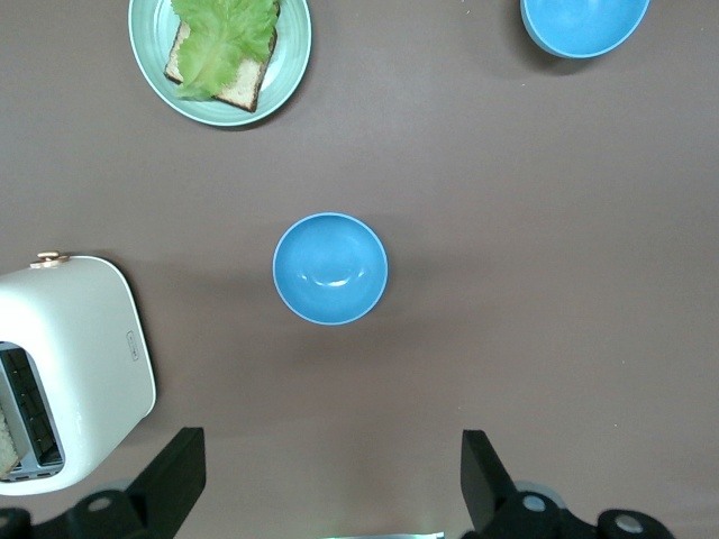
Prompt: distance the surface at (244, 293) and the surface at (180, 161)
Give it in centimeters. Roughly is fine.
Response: 18 centimeters

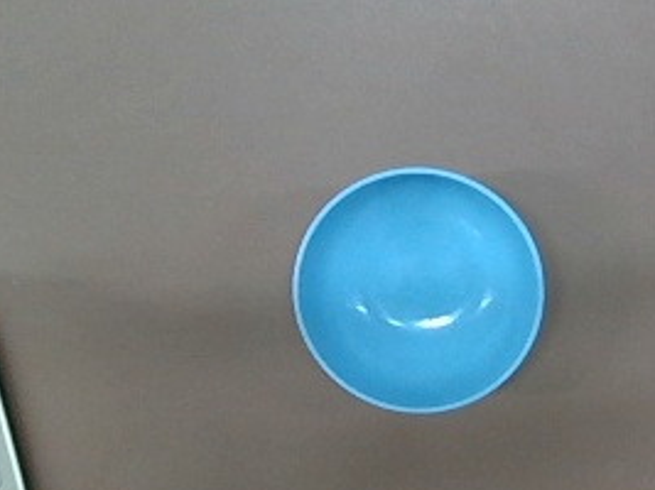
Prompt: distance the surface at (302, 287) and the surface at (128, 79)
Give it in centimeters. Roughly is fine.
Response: 15 centimeters

